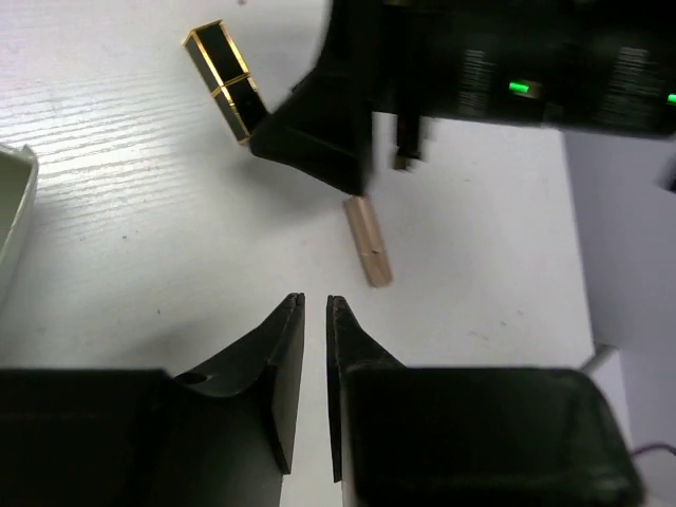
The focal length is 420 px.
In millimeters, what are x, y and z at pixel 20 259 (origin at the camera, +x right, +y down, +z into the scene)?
(-176, 1, 233)

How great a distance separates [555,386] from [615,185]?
24.61 inches

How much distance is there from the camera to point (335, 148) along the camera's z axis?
213mm

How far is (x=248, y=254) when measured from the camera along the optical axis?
0.306 meters

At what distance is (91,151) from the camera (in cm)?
24.9

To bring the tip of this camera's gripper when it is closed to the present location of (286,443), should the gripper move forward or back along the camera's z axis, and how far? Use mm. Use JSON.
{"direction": "back", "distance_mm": 42}

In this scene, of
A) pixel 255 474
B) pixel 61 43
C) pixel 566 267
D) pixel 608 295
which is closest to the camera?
pixel 255 474

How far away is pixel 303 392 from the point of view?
335 millimetres

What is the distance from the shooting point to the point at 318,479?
0.346 meters

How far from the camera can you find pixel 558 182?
523 millimetres

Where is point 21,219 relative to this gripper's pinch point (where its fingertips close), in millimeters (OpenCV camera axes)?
(-115, -32, 10)

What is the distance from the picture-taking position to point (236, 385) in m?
0.070

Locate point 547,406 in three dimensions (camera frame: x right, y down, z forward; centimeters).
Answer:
(1.7, 1.2, 3.2)

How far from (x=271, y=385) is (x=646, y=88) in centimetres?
17.9

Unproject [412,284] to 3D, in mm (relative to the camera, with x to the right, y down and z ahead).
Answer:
(78, 26, 393)

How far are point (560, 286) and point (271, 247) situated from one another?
40.7 centimetres

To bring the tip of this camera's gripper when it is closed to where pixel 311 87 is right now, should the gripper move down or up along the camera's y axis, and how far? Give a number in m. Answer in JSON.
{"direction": "up", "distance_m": 0.096}

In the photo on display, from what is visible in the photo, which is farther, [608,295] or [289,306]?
[608,295]

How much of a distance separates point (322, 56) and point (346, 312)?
0.111 m

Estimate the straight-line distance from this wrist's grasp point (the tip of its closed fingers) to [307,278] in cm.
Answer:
18.4

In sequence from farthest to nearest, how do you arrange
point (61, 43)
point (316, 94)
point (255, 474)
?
point (61, 43)
point (316, 94)
point (255, 474)

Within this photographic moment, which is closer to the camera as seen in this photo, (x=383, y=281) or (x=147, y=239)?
(x=147, y=239)

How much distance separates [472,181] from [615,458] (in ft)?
1.426

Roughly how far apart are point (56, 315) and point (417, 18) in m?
0.249

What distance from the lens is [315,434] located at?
343mm

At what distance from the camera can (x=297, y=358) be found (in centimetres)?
13.2

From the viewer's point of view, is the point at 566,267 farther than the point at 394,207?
Yes
